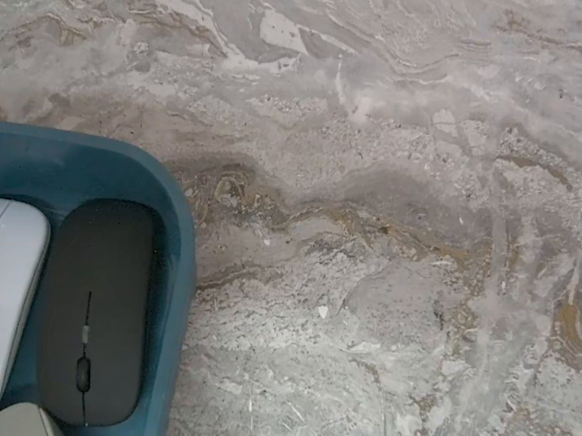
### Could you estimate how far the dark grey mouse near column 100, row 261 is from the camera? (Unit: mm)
262 millimetres

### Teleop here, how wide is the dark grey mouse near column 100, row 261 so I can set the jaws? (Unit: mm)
54 millimetres

